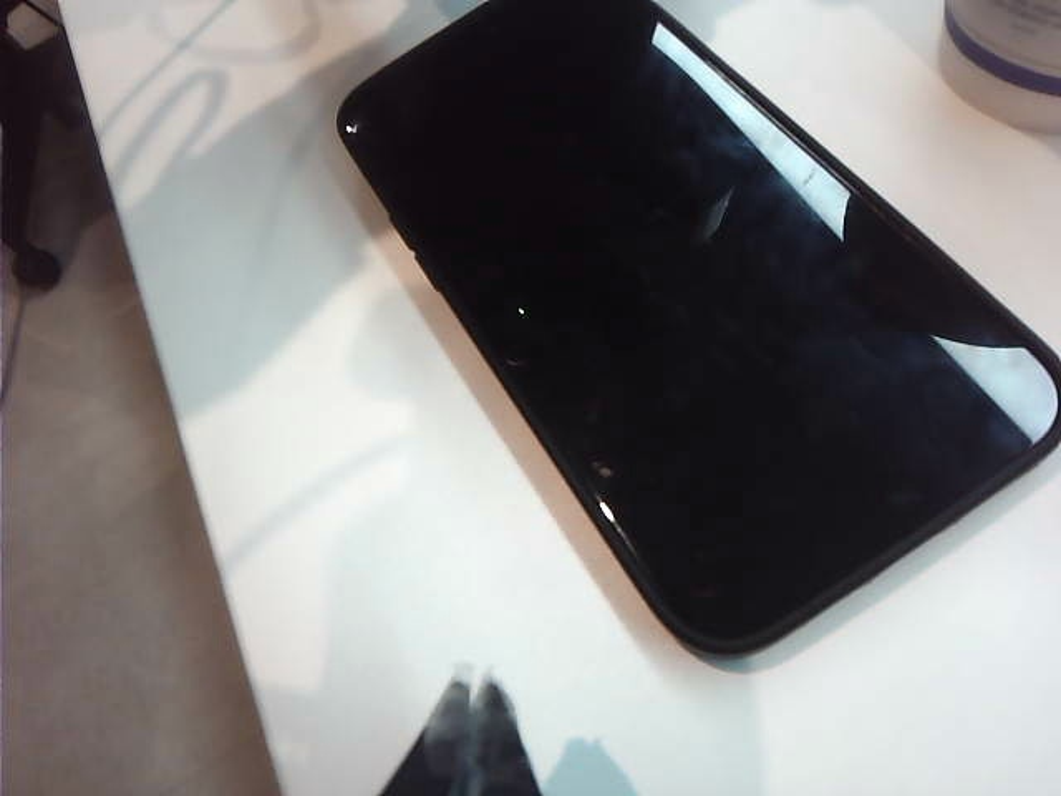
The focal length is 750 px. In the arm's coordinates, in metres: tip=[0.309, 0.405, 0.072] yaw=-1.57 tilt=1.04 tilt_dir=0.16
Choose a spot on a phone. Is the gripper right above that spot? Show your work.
Phone: pixel (768, 385)
Going straight down, the gripper lands at: (554, 716)
Offset right in the image ≈ 0.042 m
Offset up in the image ≈ 0.056 m
Image right, in the arm's axes = (cos(yaw), sin(yaw)) = (cos(-1.57), sin(-1.57)) = (0.001, -1.000)
Image up, in the arm's axes = (-sin(yaw), cos(yaw)) = (1.000, 0.001)
Move = offset right × image right + offset up × image up = 0.042 × (0.001, -1.000) + 0.056 × (1.000, 0.001) = (0.056, -0.042) m
Goal = tip + move = (0.309, 0.405) + (0.056, -0.042) = (0.365, 0.363) m
Distance to move = √(0.056² + (-0.042)²) = 0.070 m
Lined up (within 0.02 m)? 0.070 ≥ 0.02, so no
